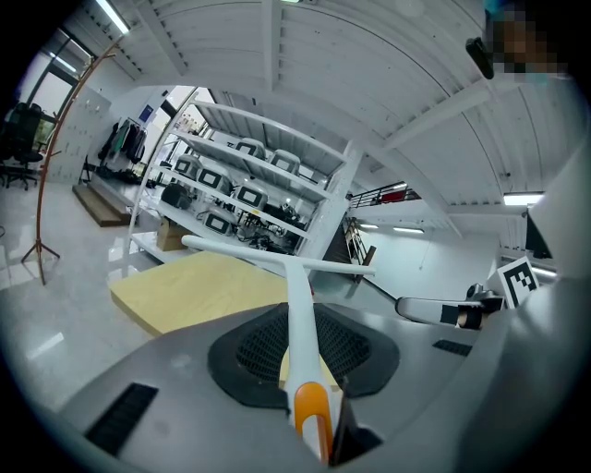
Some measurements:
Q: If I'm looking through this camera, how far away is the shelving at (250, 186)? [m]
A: About 1.314 m
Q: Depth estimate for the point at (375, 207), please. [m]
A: About 5.070 m
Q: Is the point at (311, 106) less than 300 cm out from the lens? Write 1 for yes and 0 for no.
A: 1
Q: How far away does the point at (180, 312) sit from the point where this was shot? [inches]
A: About 9.5 in
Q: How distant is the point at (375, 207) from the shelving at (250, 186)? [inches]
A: About 202.8 in
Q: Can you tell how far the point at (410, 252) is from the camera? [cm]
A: About 414.5 cm
